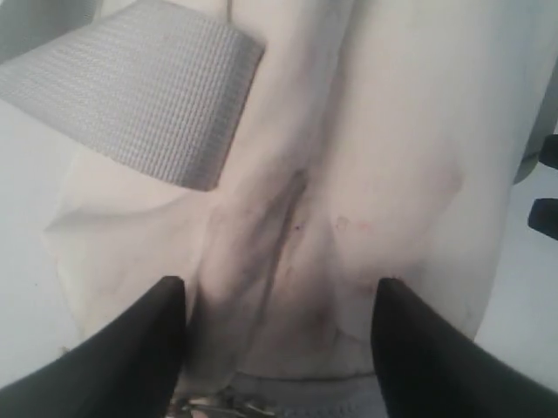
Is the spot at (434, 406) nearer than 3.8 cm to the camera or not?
no

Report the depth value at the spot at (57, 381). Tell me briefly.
Approximately 6.7 cm.

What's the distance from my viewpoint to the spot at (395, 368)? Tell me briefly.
About 10.1 cm from the camera.

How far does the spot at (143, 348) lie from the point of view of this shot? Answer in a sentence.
It's about 8.1 cm away.

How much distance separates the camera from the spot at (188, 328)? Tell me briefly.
Approximately 11.2 cm.

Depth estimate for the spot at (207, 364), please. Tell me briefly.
Roughly 10.9 cm from the viewpoint.

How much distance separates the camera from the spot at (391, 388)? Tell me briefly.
Roughly 10.4 cm from the viewpoint.

